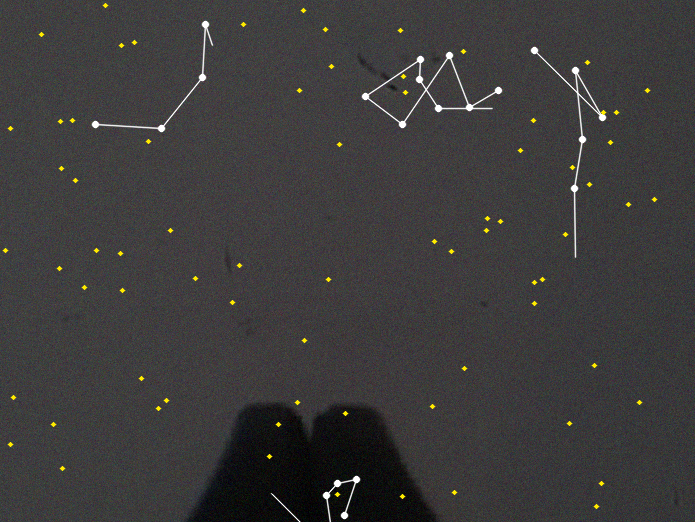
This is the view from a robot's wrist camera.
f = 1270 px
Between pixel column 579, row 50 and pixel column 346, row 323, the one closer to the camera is pixel column 346, row 323.
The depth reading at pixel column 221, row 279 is 10.4 in.
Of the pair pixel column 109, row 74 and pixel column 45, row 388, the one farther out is pixel column 109, row 74.
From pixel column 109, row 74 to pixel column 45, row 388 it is 3.3 in.
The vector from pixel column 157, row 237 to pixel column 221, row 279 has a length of 0.7 in.
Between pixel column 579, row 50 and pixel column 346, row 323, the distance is 4.3 in.
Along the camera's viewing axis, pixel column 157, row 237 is 10.5 in out.
